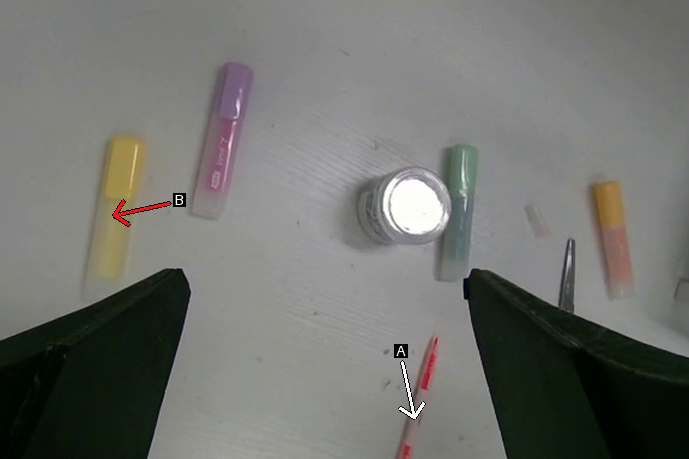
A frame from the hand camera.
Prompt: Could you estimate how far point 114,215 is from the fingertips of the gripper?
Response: 23.4 cm.

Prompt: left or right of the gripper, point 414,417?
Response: Right.

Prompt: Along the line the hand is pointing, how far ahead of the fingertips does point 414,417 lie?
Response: 4.3 cm.

